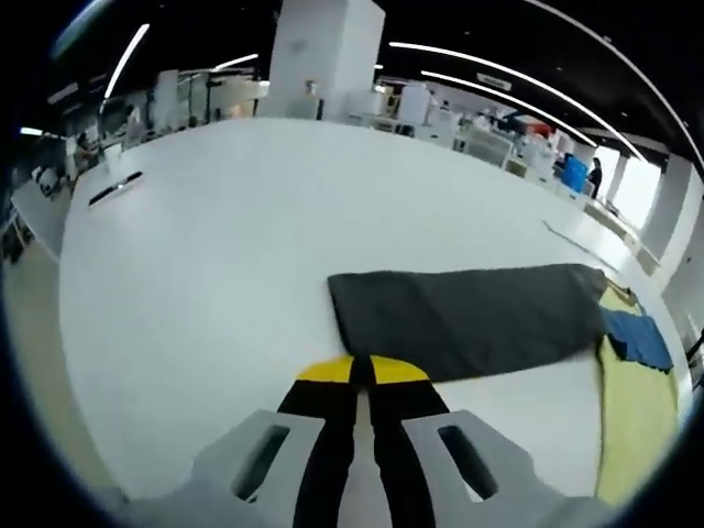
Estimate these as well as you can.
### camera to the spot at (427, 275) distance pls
The spot at (427, 275) sits 20.0 cm from the camera.

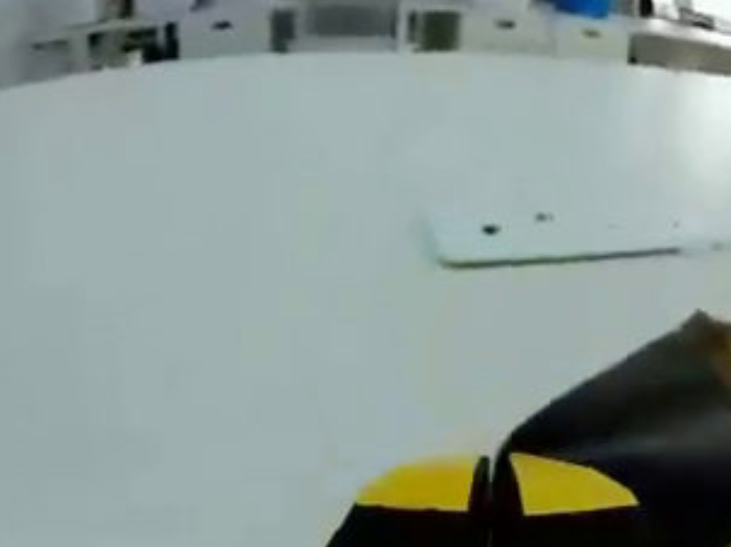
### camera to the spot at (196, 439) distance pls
The spot at (196, 439) sits 15.4 cm from the camera.

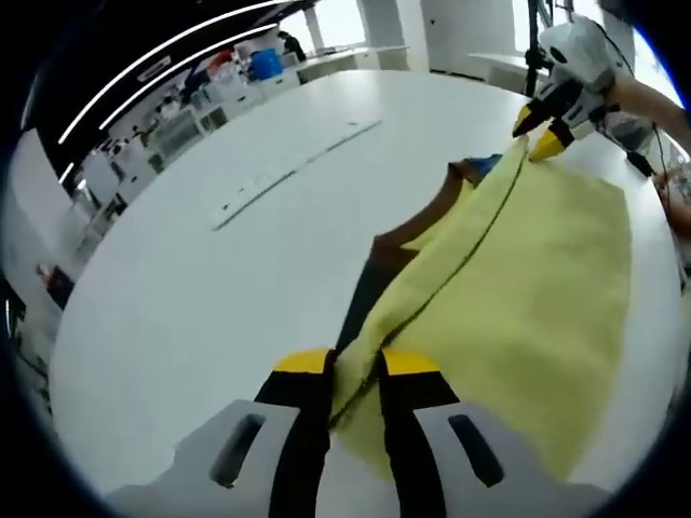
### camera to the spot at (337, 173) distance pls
The spot at (337, 173) sits 24.7 cm from the camera.

